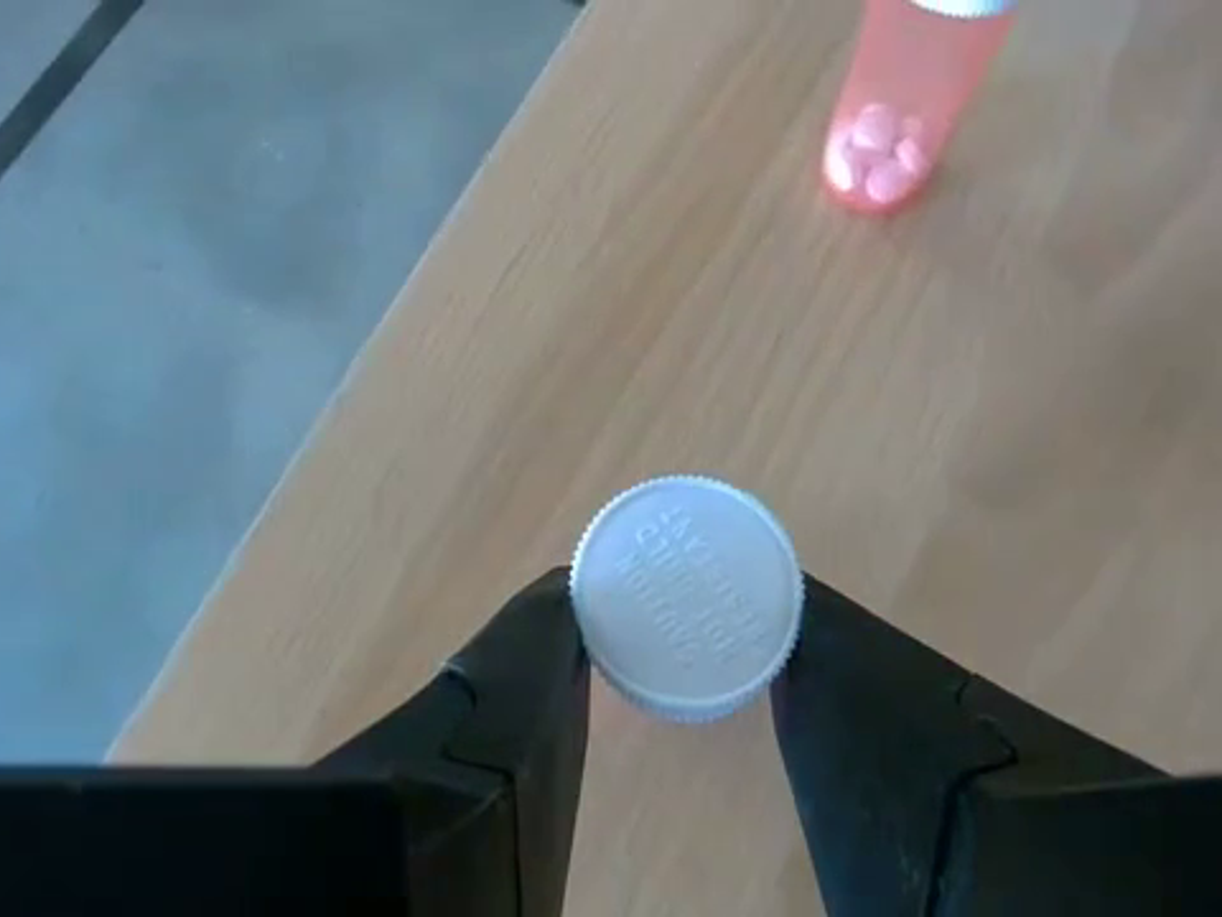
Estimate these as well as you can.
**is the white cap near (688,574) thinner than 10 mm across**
Nope

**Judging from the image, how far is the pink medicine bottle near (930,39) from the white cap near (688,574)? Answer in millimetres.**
98 mm

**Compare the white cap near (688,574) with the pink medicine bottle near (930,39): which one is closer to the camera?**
The white cap

